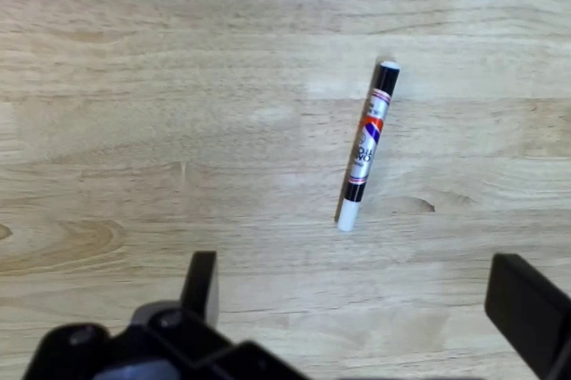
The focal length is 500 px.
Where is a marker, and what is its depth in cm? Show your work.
Location: (368, 142)
Edges: (342, 231), (389, 60)
Size in the image = sqrt((389 - 342)^2 + (231 - 60)^2) = 177 px
Real size: about 14.7 cm
Distance from the camera = focal length * real size / size in the image = 500 * 14.7 / 177 = 41.5 cm
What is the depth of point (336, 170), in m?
0.437
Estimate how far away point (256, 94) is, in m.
0.408
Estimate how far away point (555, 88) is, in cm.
42.6
